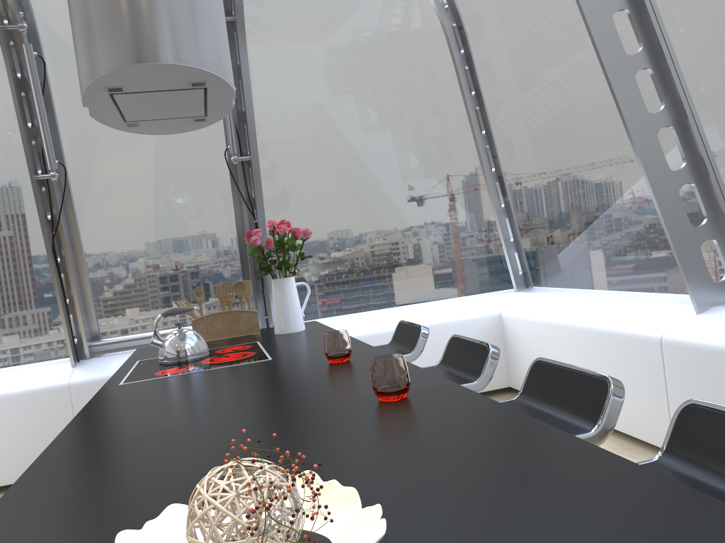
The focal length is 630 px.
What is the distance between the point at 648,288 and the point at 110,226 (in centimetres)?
357

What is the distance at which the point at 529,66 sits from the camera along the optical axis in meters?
4.02

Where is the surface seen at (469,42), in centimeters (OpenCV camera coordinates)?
(78, -167, 458)

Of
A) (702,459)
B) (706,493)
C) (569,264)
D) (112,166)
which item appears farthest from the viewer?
(569,264)

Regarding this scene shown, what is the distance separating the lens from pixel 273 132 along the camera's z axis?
447 cm

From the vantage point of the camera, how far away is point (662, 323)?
10.4ft

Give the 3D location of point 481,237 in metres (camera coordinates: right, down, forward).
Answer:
(0.97, -0.28, 5.14)

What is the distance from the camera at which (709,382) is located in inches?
108

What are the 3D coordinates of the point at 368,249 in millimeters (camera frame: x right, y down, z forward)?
(47, -169, 4911)

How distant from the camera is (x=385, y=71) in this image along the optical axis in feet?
15.0

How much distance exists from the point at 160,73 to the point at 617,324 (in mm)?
2618

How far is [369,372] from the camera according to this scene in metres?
1.91

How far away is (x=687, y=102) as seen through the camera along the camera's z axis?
2.98 metres

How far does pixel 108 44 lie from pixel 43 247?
8.54 feet

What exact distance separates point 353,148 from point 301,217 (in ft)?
2.11

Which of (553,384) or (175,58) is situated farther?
(175,58)

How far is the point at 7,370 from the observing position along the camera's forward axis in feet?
14.1

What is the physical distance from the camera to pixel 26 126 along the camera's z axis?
12.6 feet

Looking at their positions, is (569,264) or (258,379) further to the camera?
(569,264)

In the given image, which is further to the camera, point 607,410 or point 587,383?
point 587,383

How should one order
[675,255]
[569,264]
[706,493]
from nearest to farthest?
[706,493] → [675,255] → [569,264]

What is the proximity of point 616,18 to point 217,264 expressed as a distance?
303 centimetres

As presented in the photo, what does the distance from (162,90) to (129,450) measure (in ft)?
5.70
